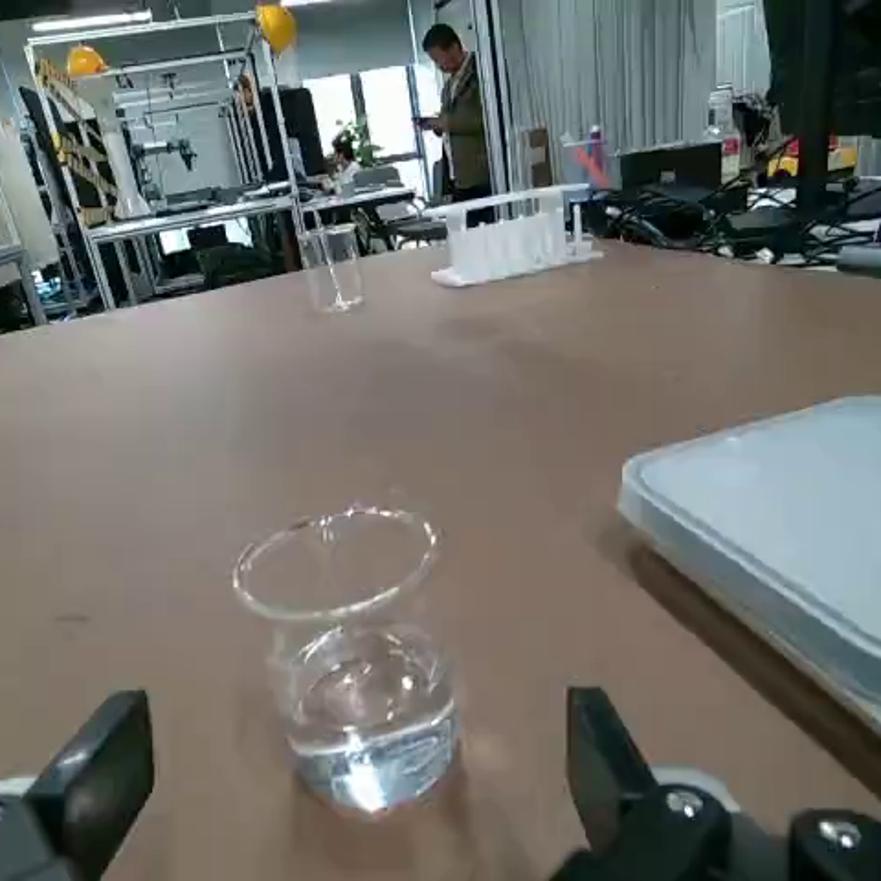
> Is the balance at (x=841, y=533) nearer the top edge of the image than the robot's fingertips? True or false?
True.
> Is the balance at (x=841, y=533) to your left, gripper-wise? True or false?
False
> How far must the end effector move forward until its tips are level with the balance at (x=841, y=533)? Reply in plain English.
Looking down the gripper's axis, the fingertips are behind the balance at (x=841, y=533) by 7.7 centimeters.
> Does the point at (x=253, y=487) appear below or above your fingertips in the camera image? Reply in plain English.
The point at (x=253, y=487) appears above the fingertips in the camera image.
